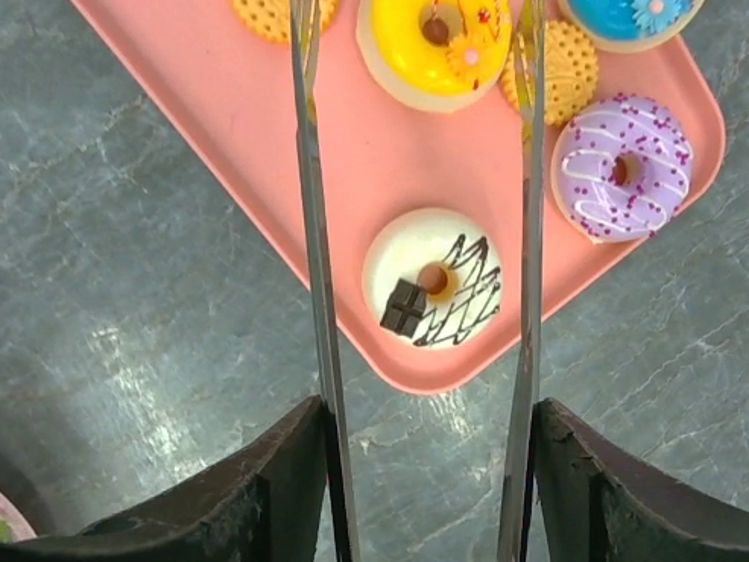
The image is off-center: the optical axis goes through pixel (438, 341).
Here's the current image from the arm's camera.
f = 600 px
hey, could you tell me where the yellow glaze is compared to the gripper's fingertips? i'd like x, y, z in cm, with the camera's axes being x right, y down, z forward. (1.0, -13.5, 10.6)
